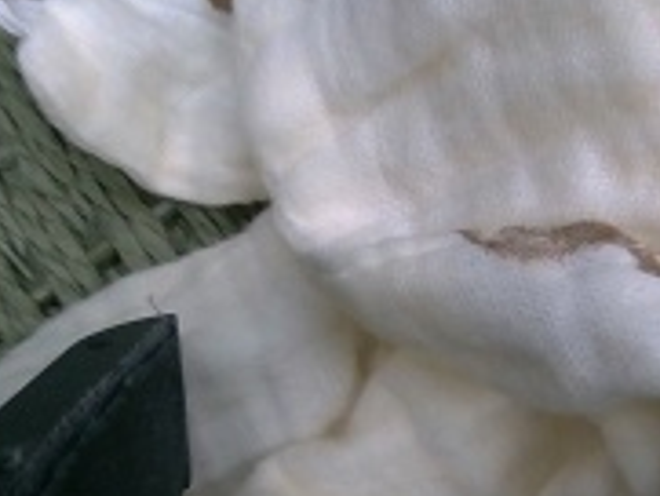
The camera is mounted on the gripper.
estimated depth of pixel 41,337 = 4.9 inches
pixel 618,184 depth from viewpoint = 3.1 inches
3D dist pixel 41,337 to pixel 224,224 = 1.5 inches
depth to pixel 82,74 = 5.1 inches
